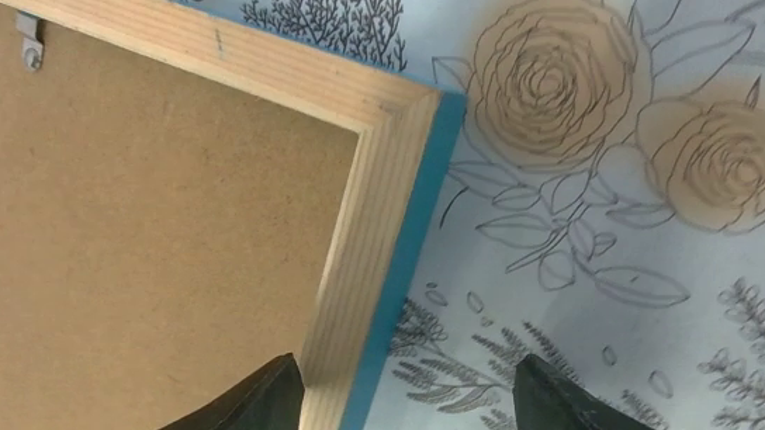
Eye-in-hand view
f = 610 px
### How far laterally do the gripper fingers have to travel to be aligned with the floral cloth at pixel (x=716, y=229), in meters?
right: 0.067 meters

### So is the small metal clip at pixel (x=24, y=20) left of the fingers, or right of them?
left

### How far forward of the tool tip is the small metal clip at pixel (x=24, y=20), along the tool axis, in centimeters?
9.0 centimeters

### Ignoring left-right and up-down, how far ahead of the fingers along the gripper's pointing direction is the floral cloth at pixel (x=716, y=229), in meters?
0.012 meters

